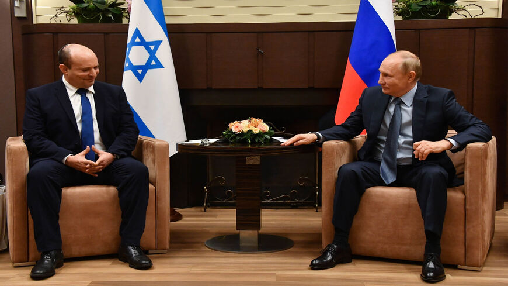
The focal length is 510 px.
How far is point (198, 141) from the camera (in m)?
3.075
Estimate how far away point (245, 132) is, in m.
2.908
